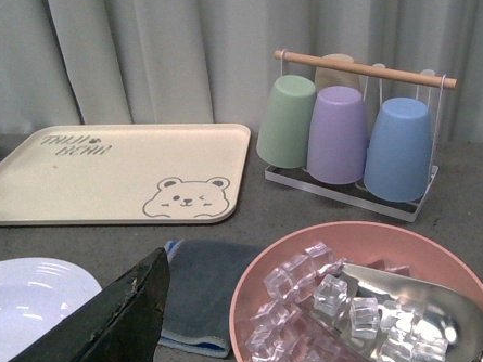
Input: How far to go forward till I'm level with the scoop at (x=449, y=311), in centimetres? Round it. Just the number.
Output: 14
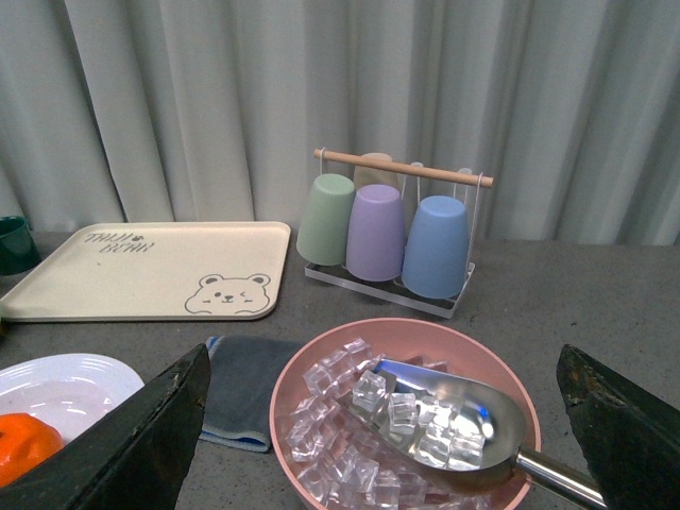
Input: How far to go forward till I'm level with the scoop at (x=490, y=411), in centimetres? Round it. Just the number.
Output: 14
